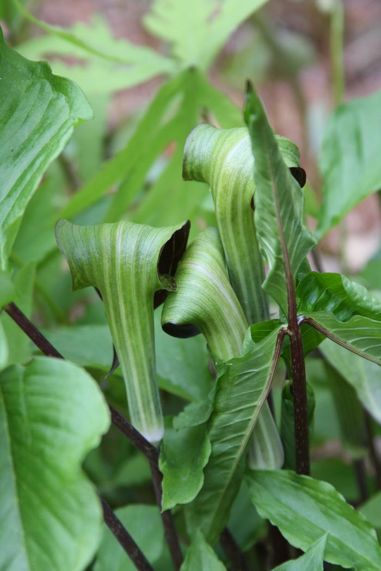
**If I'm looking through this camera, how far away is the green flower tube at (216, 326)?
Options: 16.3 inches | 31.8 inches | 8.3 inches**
16.3 inches

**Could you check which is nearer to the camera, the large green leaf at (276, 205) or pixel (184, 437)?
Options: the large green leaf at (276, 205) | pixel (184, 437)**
the large green leaf at (276, 205)

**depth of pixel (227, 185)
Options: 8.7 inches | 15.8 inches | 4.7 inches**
15.8 inches

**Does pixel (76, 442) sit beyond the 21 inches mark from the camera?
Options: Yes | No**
No

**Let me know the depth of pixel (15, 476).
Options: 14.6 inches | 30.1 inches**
14.6 inches

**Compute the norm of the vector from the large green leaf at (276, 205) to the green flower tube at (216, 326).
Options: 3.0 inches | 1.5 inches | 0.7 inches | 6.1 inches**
3.0 inches

